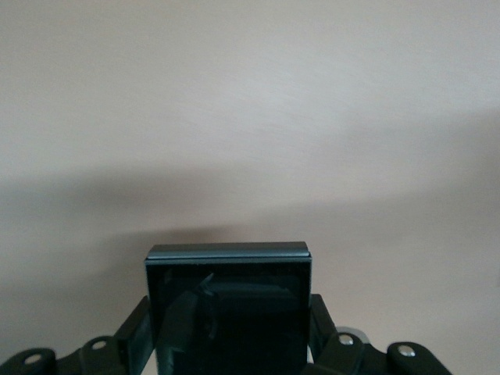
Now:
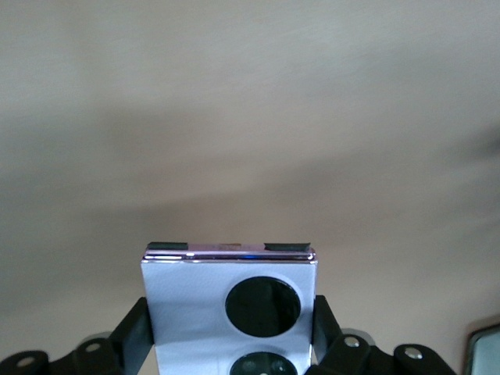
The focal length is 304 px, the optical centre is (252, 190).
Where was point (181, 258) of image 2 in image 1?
moved
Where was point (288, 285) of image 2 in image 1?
moved
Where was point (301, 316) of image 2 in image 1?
moved
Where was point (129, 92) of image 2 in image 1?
out of view
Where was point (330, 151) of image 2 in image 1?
[26, 248]
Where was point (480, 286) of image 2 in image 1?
out of view
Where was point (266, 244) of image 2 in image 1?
moved
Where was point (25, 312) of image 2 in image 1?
out of view
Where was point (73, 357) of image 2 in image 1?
on the gripper
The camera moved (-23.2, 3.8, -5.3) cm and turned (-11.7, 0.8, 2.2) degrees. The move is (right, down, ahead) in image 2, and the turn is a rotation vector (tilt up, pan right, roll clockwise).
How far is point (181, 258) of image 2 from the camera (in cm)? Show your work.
Same point in image 1: it moved, so can't triangulate
Depth ≈ 12.6 cm
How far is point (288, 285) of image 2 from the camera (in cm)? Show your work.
Same point in image 1: it moved, so can't triangulate
Depth ≈ 12.6 cm
